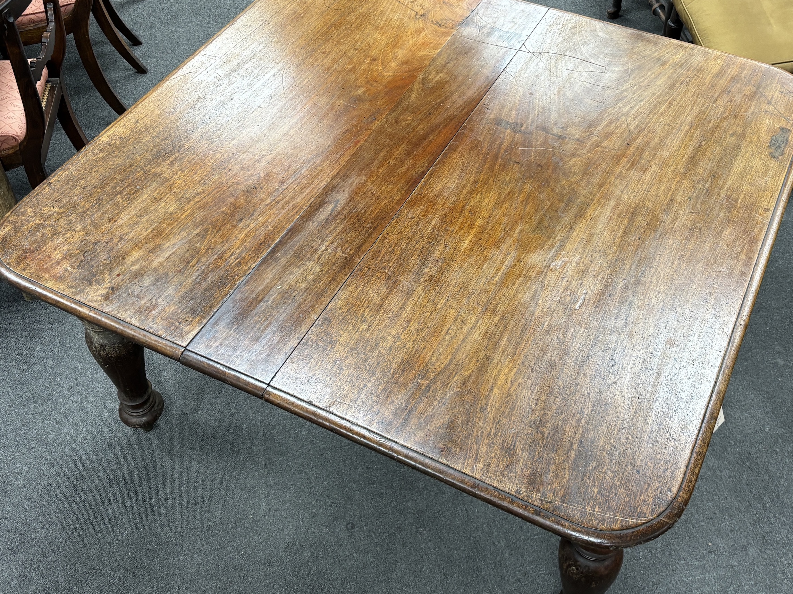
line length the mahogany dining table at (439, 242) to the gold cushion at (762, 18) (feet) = 3.9
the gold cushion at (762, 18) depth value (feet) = 7.8
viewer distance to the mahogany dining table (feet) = 5.5
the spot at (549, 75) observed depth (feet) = 6.4
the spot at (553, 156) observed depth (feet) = 5.9
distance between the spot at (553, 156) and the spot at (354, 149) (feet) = 1.1
